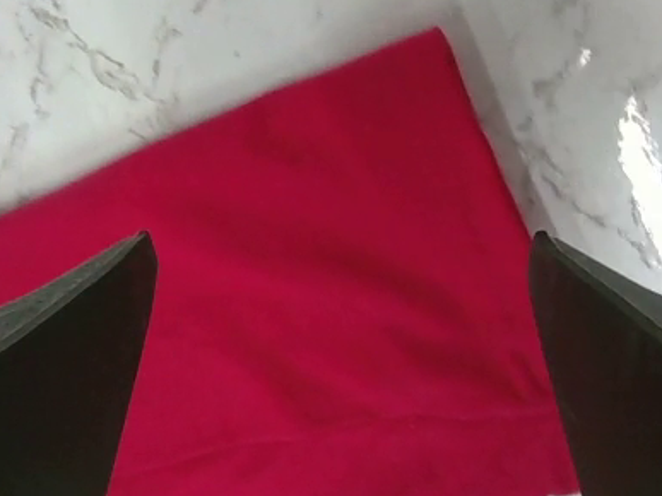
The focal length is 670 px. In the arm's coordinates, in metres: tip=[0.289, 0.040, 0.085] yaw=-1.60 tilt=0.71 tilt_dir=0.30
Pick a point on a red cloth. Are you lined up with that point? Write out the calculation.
Red cloth: pixel (341, 385)
Spot straight below the gripper: (400, 182)
Gap right in the image ~ -0.021 m
Gap up in the image ~ -0.076 m
Image right, in the arm's axes = (cos(yaw), sin(yaw)) = (cos(-1.60), sin(-1.60)) = (-0.029, -1.000)
Image up, in the arm's axes = (-sin(yaw), cos(yaw)) = (1.000, -0.029)
Move = gap right * image right + gap up * image up = -0.021 * (-0.029, -1.000) + (-0.076) * (1.000, -0.029) = (-0.075, 0.023) m
New position = tip + move = (0.289, 0.040) + (-0.075, 0.023) = (0.214, 0.063) m
Distance to move = sqrt((-0.075)**2 + 0.023**2) = 0.078 m
Lined up (within 0.02 m)? 0.078 >= 0.02, so no
